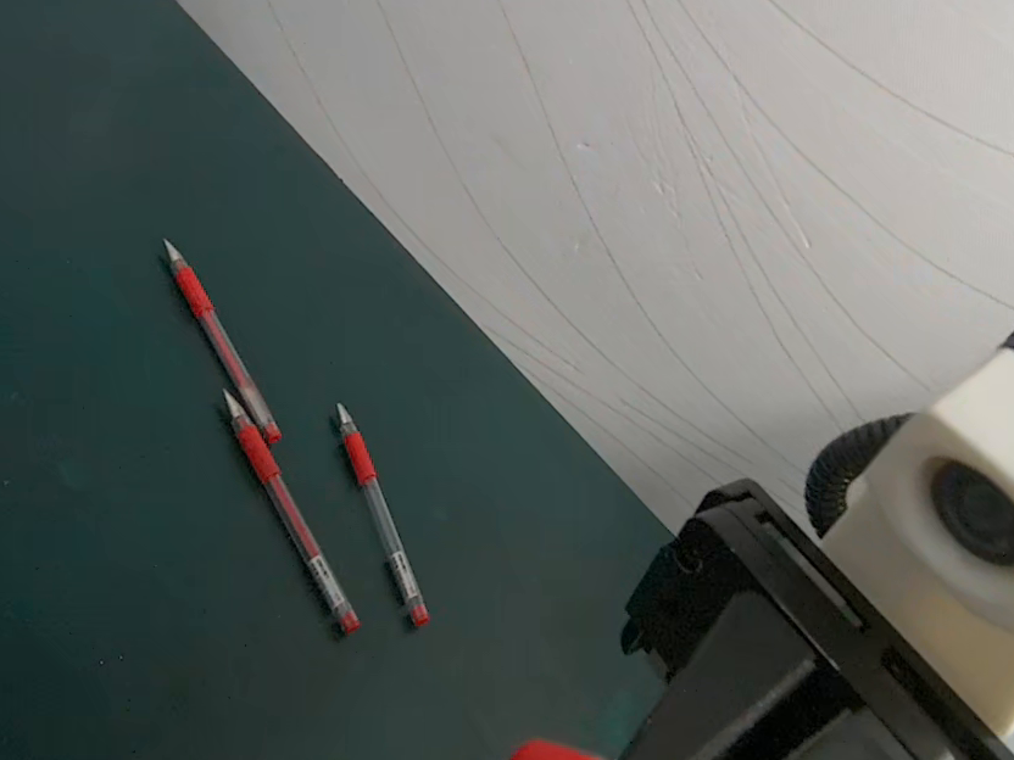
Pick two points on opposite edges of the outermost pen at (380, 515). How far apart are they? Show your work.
True size ≈ 13.1 cm
Edge pixels: (339, 405), (421, 625)
Apparent size = √((421 - 339)² + (625 - 405)²) = 235 px
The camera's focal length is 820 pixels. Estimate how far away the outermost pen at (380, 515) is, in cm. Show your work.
Distance = focal length × true size / apparent size = 820 × 13.1 / 235 = 45.7 cm
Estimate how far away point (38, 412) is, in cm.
35.0
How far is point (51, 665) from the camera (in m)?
0.287
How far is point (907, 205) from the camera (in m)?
0.593
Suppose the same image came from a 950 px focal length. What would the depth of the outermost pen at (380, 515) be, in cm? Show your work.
Distance = focal length × true size / apparent size = 950 × 13.1 / 235 = 53.0 cm
